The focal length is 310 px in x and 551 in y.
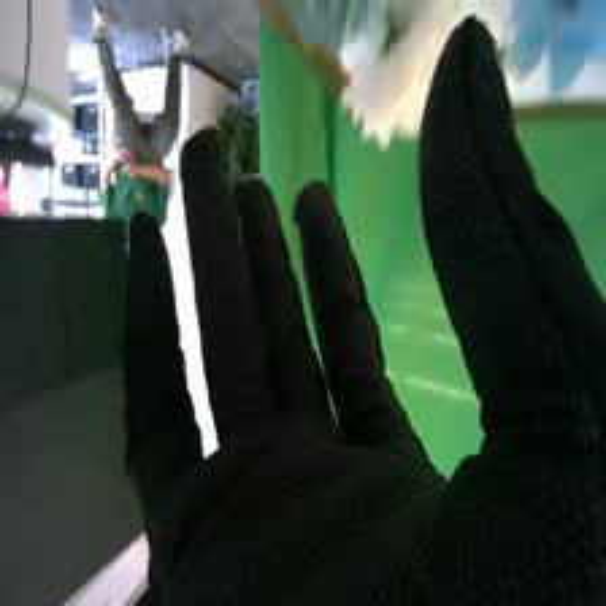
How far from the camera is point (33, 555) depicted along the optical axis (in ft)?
1.302

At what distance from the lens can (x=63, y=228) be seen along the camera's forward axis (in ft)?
1.475

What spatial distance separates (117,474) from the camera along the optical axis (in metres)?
0.491
